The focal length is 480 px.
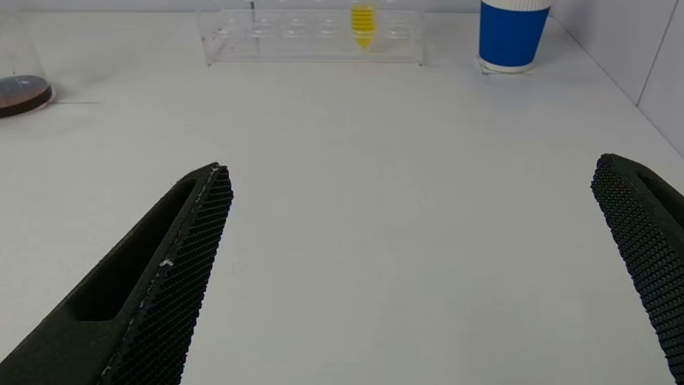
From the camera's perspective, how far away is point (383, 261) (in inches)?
11.59

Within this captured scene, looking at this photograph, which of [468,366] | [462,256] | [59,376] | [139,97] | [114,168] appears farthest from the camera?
[139,97]

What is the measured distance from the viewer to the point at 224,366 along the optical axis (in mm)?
244

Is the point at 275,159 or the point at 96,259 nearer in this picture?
the point at 96,259

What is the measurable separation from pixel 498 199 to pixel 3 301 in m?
0.31

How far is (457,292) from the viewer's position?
273 mm

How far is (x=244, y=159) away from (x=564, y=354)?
265 millimetres

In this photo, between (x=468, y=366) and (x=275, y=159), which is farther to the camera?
(x=275, y=159)

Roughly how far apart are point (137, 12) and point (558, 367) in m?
0.68

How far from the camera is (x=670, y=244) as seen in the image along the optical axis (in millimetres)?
88

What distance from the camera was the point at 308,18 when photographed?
0.53m

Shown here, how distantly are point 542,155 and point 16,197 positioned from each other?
15.55 inches

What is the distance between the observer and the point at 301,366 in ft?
0.79

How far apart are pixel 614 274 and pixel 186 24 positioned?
0.57 m

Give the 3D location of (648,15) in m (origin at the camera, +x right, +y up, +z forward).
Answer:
(0.278, 0.161, 0.416)

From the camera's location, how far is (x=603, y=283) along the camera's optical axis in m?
0.27

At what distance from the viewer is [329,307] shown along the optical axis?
27.0 centimetres

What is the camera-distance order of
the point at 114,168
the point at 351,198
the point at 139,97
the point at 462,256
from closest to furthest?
the point at 462,256 → the point at 351,198 → the point at 114,168 → the point at 139,97

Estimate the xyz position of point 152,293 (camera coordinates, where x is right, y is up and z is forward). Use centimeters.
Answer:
(-3.3, -1.8, 8.6)

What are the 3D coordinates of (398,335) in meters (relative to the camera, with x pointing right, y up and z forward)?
(0.030, -0.076, 0.252)

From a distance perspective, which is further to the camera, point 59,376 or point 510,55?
point 510,55

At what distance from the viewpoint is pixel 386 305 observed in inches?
10.54

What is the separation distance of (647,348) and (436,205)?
0.15 metres
